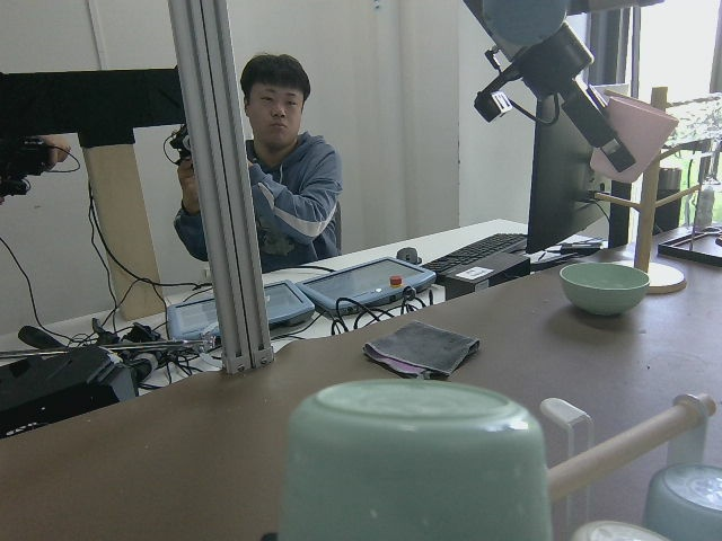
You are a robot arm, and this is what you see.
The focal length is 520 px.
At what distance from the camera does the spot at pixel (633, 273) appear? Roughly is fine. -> 86 centimeters
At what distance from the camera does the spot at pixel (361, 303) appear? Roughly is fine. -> 115 centimeters
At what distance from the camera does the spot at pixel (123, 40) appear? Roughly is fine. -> 219 centimeters
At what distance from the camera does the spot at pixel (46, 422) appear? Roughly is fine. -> 67 centimeters
